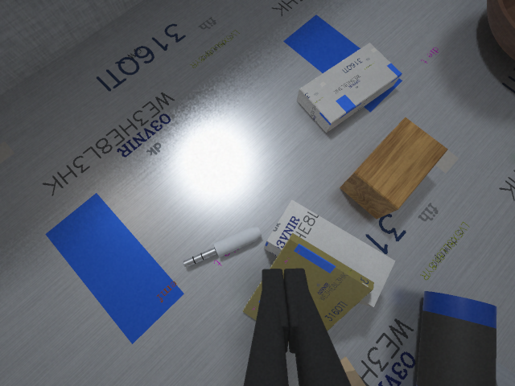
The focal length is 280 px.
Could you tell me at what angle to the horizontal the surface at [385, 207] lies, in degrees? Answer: 90
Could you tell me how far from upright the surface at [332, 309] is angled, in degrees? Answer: 40
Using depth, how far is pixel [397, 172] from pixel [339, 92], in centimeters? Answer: 10.0
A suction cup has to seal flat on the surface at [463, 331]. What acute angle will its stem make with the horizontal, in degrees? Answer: 65
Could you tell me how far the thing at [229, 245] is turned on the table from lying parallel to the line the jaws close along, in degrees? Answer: 23
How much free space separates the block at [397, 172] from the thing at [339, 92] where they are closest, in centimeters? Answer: 4.0
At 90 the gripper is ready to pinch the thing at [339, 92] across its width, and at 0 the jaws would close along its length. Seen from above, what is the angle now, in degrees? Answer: 36
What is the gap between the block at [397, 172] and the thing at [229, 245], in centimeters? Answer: 8.7
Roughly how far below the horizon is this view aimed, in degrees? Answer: 74
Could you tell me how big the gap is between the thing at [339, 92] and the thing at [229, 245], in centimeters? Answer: 11.9
